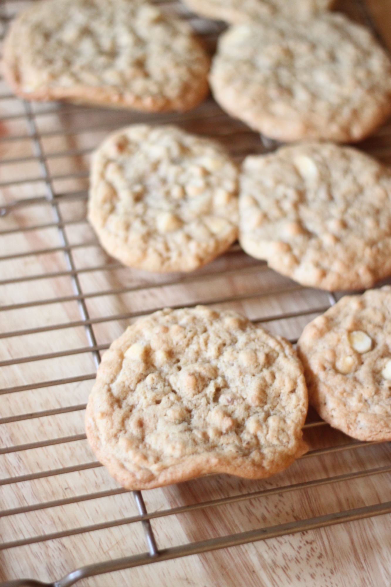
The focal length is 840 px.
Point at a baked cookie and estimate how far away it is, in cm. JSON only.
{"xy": [196, 401], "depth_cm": 29.8}
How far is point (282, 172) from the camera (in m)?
0.355
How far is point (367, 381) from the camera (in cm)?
30.8
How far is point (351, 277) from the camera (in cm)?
33.3
